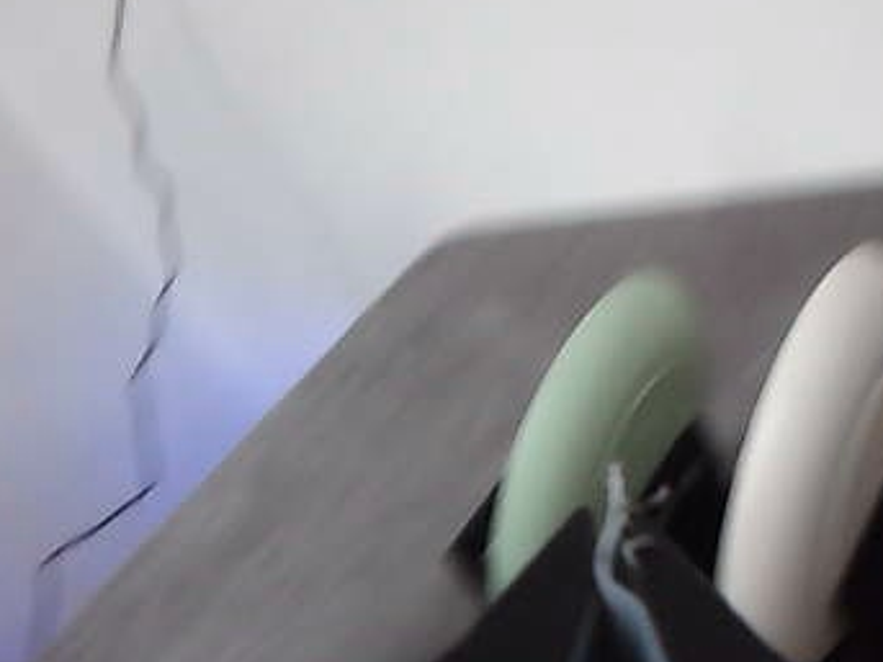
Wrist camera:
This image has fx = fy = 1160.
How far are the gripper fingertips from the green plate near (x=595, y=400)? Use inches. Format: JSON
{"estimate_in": 15.4}
